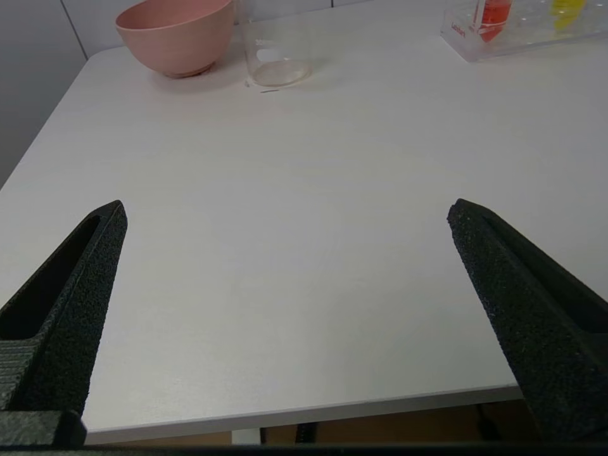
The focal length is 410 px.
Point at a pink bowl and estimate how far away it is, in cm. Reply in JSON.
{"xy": [174, 30], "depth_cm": 44.6}
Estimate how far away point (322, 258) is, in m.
0.28
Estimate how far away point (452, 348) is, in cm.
22.1
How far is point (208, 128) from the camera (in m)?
0.42
